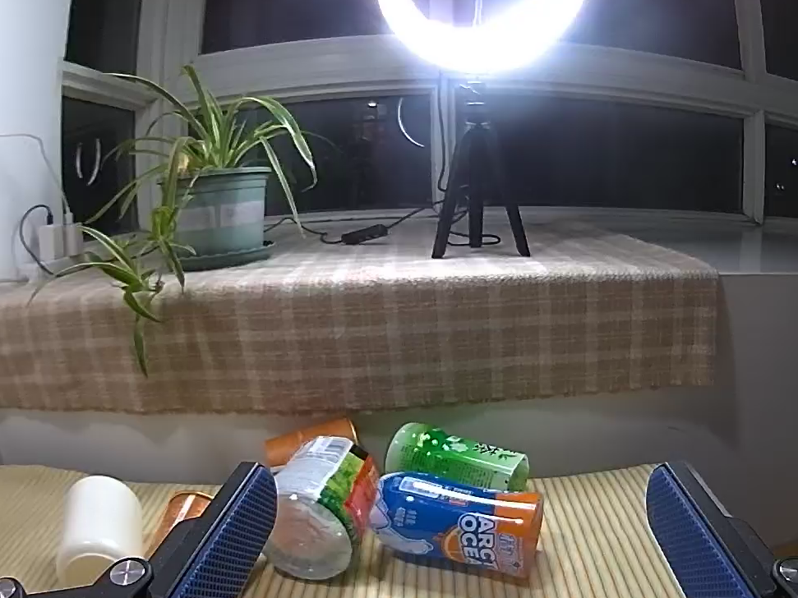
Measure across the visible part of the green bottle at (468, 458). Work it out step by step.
Physical size ≈ 12.1 cm
Edges: (388, 445), (528, 468)
Size in the image = sqrt((528 - 388)^2 + (468 - 445)^2) = 142 px
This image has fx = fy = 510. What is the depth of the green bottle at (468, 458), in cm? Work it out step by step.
Distance = focal length * physical size / size in the image = 510 * 12.1 / 142 = 43.5 cm
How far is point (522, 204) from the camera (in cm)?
123.2
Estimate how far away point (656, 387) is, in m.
0.506
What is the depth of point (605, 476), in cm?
46.4
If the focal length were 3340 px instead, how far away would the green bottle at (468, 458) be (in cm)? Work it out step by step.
Distance = focal length * physical size / size in the image = 3340 * 12.1 / 142 = 284.6 cm
